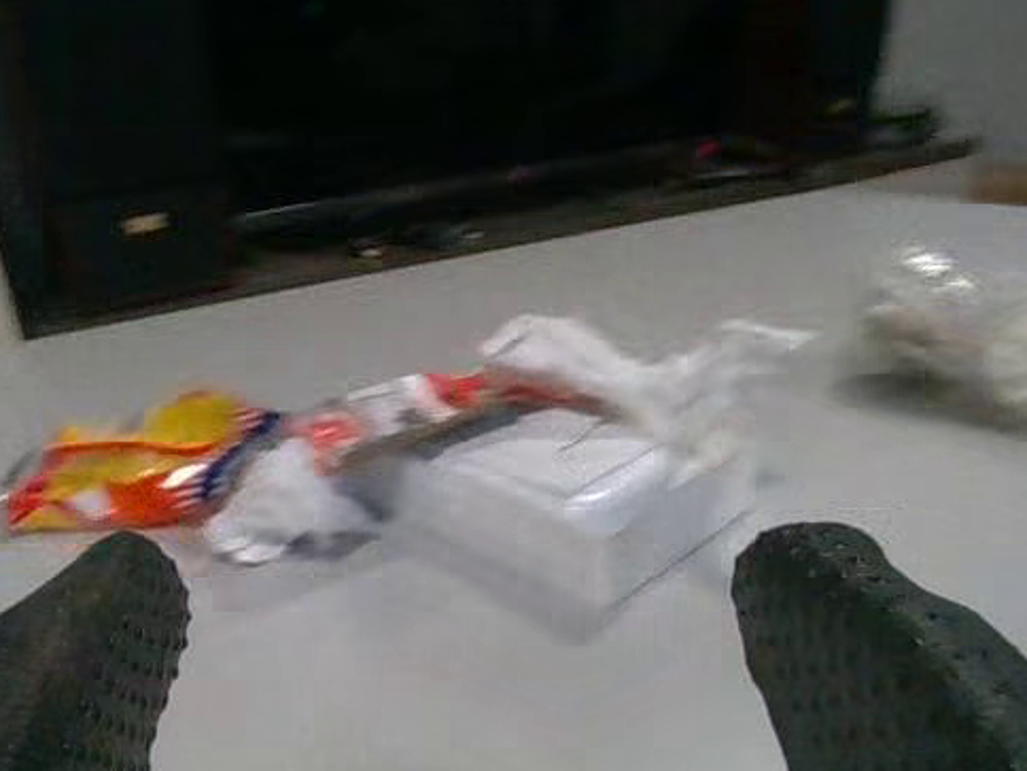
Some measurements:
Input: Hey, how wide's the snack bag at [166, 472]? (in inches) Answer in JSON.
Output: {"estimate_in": 1.8}
